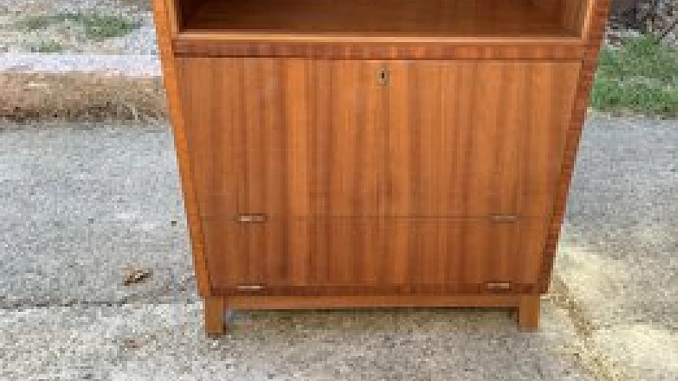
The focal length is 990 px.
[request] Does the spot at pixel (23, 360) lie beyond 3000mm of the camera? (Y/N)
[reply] N
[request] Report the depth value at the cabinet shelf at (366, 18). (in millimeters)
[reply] The cabinet shelf at (366, 18) sits about 1831mm away.
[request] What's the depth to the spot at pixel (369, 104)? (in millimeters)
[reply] Close to 1764mm.
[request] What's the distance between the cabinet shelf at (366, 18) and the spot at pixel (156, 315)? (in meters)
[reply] The distance is about 0.762m.
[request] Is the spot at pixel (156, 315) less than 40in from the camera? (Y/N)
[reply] N
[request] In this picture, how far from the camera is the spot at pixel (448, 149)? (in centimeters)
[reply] Roughly 181.4cm.
